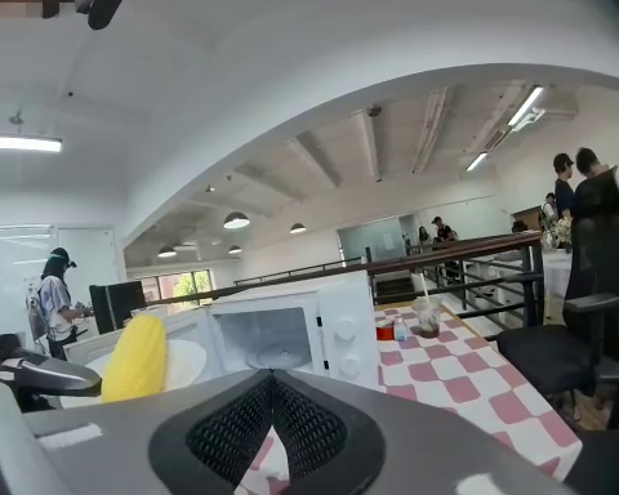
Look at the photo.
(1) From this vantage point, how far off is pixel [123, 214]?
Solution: about 2.36m
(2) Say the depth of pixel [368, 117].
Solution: about 3.09m
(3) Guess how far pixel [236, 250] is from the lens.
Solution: about 4.73m
